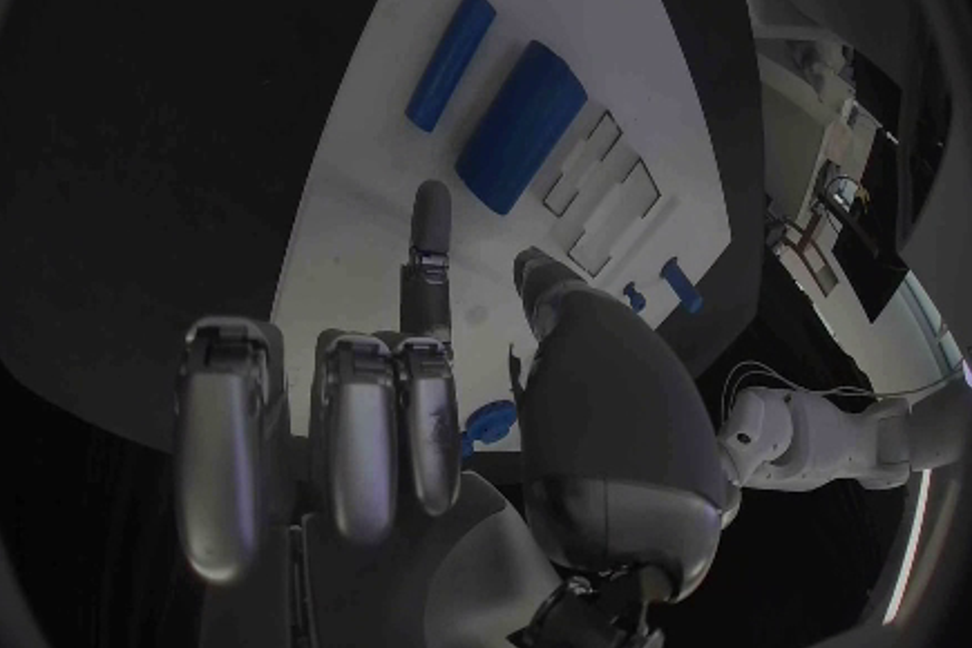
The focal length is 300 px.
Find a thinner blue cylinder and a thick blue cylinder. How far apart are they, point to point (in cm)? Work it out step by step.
Thinner blue cylinder: pixel (673, 271), depth ≈ 23.2 cm
Thick blue cylinder: pixel (541, 97), depth ≈ 11.3 cm
Gap in the image plane ≈ 17.0 cm
Depth gap = 23.2 − 11.3 = 11.9 cm
Total distance = √(gap in the image plane² + depth gap²) = √(17.0² + 11.9²) = 20.8 cm
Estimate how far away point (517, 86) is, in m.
0.12
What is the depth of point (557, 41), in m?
0.12
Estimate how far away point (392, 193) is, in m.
0.15
